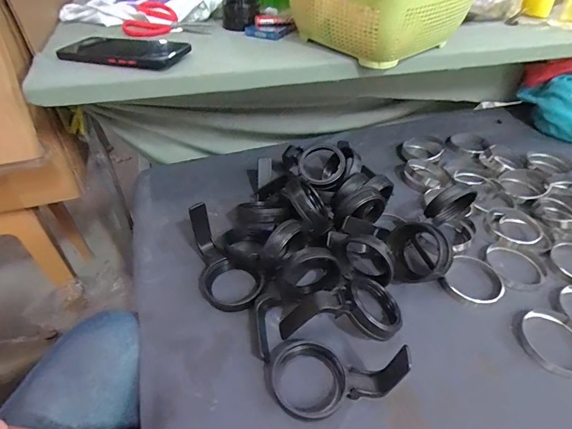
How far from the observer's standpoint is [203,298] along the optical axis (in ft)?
1.435

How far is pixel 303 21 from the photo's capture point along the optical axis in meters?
0.540

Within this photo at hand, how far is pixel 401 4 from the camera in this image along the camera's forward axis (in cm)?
41.8

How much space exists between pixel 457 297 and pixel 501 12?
0.562 metres

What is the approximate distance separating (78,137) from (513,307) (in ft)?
2.341

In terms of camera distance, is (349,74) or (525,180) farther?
(525,180)

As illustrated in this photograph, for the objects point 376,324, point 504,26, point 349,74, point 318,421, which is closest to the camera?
point 318,421

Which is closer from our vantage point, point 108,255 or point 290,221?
point 290,221

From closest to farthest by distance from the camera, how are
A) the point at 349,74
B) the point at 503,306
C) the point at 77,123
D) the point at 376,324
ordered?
the point at 376,324
the point at 503,306
the point at 349,74
the point at 77,123

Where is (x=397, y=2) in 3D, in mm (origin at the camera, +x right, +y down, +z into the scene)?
(128, -245, 415)

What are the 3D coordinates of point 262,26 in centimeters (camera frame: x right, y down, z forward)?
(-4.1, -32.2, 61.1)

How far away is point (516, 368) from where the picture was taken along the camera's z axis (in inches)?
15.28

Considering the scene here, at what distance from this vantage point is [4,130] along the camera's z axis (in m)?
0.468

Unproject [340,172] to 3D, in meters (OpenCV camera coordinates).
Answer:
(0.079, -0.062, 0.524)

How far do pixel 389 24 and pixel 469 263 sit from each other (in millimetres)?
315

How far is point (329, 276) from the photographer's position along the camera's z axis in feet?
1.440

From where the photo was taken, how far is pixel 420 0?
42.6 centimetres

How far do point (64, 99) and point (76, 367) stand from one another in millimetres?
317

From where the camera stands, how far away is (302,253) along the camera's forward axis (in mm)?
410

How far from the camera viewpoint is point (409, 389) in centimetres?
36.4

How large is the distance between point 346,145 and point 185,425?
430 mm

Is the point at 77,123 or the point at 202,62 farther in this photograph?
the point at 77,123

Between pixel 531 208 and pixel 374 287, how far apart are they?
0.330 metres
